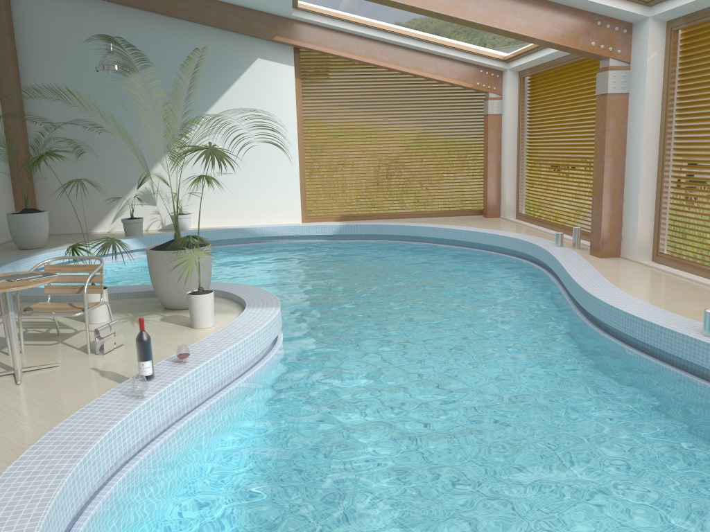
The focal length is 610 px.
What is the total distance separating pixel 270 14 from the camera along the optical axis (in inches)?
477

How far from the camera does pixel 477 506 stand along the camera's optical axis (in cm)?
322

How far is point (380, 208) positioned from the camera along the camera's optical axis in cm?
2112

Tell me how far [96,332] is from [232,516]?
2.48 metres

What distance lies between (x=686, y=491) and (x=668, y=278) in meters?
4.37

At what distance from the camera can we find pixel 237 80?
12.6 metres

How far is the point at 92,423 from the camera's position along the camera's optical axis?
11.7ft

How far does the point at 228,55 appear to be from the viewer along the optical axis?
1248 centimetres

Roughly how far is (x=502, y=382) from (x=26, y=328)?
443 centimetres

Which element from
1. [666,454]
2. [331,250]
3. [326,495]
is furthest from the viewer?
[331,250]

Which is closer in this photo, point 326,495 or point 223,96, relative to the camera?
point 326,495

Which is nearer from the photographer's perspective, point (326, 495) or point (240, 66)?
point (326, 495)

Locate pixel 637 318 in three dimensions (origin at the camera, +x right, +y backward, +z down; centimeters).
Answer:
(247, -538, 46)

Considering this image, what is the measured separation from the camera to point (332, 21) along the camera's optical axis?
11938 millimetres

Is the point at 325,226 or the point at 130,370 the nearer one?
the point at 130,370

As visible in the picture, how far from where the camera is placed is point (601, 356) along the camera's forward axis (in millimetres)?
5382

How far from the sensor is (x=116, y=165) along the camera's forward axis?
12.7m

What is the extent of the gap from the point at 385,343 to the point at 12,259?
6578 millimetres

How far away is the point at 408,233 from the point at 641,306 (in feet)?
21.6

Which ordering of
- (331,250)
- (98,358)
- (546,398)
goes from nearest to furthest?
(546,398) → (98,358) → (331,250)

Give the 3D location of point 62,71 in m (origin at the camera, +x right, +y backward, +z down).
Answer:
(-5.81, -12.22, -3.88)

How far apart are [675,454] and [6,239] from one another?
12.0 meters

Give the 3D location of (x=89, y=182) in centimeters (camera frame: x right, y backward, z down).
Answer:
(-243, -564, -77)
